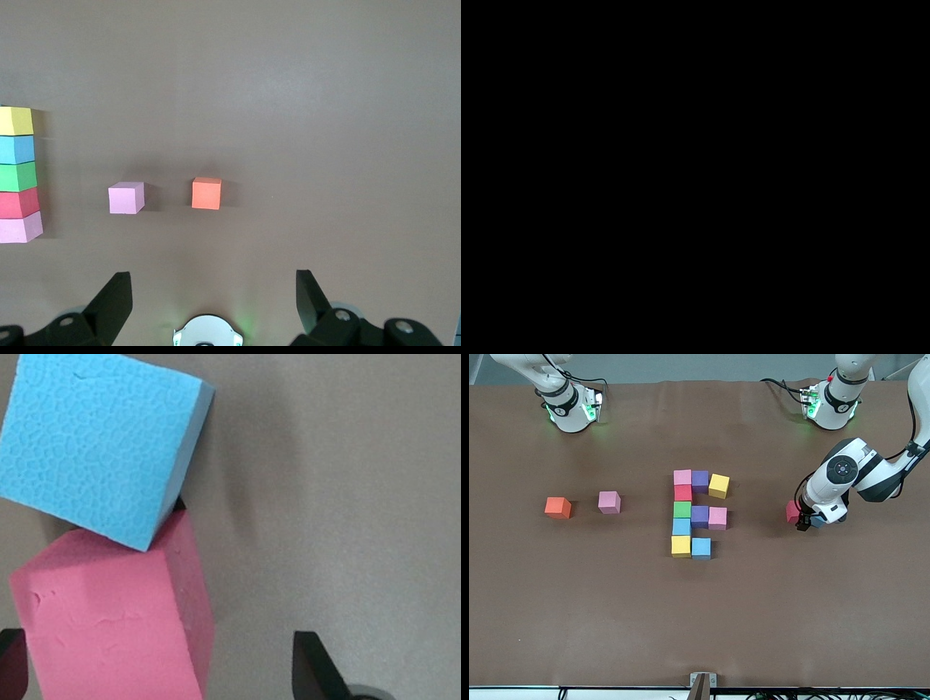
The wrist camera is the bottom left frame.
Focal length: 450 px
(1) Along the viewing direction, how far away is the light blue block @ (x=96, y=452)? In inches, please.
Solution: 5.7 inches from the camera.
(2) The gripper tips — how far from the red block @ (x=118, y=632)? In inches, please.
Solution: That's about 0.7 inches.
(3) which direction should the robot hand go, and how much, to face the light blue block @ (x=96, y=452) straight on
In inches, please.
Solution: That's 0.8 inches left and 2.9 inches up.
